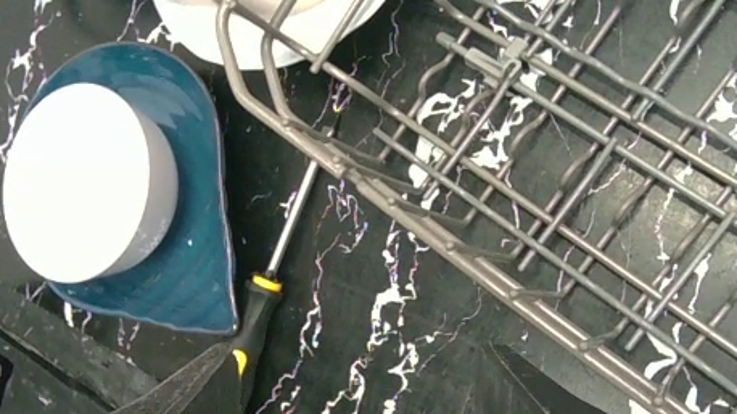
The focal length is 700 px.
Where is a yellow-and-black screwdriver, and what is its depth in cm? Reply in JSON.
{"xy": [263, 285], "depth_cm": 38.1}
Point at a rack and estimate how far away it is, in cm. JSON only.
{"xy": [713, 152], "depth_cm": 30.2}
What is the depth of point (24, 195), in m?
0.403
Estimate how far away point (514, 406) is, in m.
0.112
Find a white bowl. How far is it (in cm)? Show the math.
Location: (92, 186)
Edges: (90, 84), (90, 277)
Apparent size = 277 − 84 = 193 px
True size ≈ 10.7 cm
Depth = focal length × true size / apparent size = 700 × 10.7 / 193 = 38.8 cm
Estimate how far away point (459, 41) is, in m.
0.352
